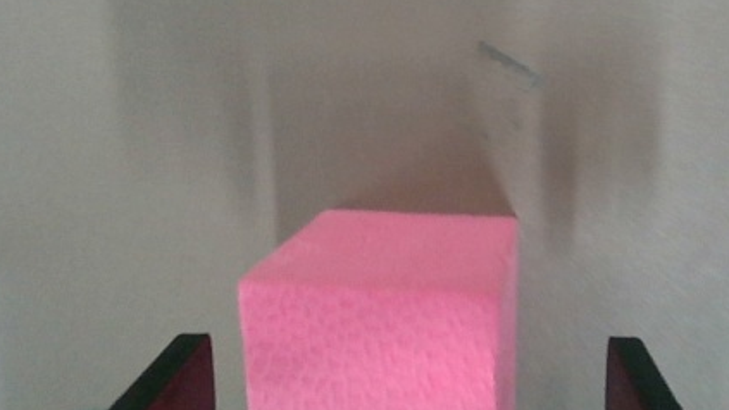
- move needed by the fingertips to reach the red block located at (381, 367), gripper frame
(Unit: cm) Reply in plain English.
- Move 0.4 centimeters to the left, 1.4 centimeters up and 2.5 centimeters back.
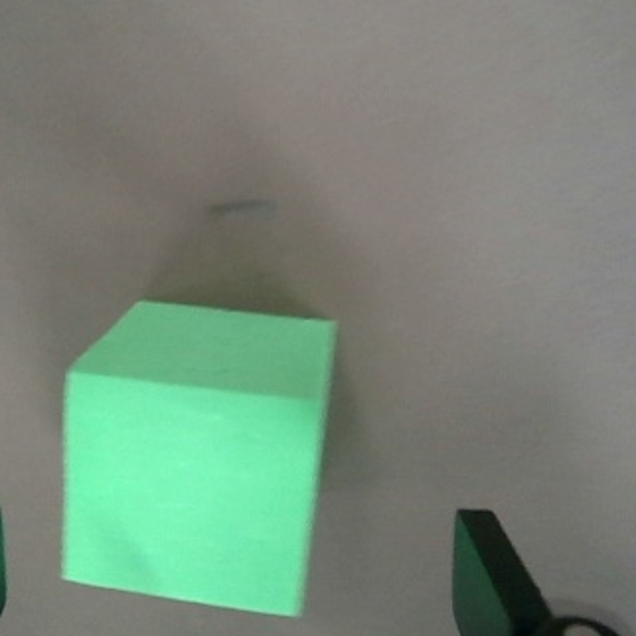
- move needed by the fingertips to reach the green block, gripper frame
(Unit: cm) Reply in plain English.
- Move 0.7 centimeters to the left, 1.7 centimeters up and 1.5 centimeters forward.
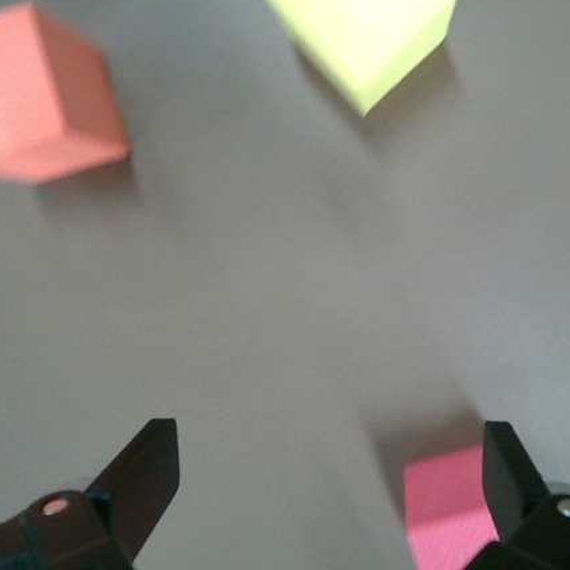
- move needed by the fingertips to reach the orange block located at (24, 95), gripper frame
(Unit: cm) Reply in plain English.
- Move 14.6 centimeters to the left, 12.9 centimeters up and 8.4 centimeters forward.
